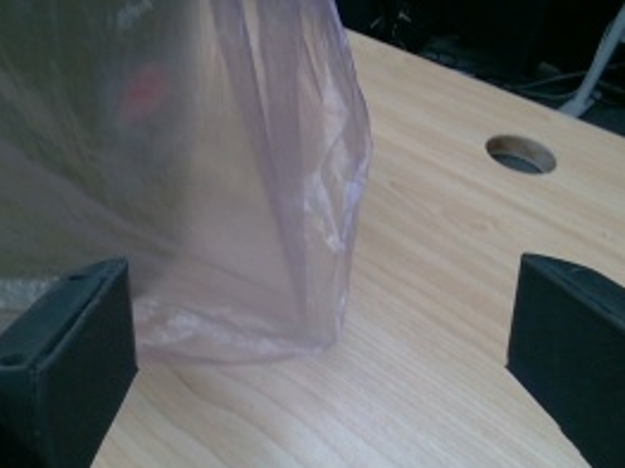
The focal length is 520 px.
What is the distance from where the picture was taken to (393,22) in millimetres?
1831

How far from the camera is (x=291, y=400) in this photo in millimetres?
216

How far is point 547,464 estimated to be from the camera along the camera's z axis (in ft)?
0.690

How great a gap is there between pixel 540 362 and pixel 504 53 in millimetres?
1852

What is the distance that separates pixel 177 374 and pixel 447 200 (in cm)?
19.9

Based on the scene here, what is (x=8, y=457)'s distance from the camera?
60 millimetres

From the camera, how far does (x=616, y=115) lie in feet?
5.970

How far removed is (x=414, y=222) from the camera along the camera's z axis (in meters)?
0.311

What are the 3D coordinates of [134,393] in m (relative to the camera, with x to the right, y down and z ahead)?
(-0.075, 0.066, 0.209)

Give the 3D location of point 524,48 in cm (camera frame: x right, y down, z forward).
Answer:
(65.0, -57.3, 165.2)

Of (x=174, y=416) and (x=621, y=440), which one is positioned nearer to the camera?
(x=621, y=440)

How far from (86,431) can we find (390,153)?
0.314m

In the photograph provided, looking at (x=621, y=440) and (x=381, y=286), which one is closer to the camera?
(x=621, y=440)

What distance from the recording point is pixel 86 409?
0.235 ft

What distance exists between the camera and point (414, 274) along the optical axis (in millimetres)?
279

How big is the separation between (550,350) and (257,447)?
0.144 metres

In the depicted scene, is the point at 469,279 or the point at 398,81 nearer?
the point at 469,279

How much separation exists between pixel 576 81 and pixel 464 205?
1804 mm

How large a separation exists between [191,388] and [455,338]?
12.5 centimetres

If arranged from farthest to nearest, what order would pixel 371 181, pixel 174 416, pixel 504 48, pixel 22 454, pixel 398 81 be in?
pixel 504 48, pixel 398 81, pixel 371 181, pixel 174 416, pixel 22 454

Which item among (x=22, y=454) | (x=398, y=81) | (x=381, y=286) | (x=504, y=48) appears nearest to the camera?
(x=22, y=454)

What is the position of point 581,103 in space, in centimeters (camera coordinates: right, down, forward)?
(87.1, -42.6, 174.9)

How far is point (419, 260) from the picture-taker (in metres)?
0.288
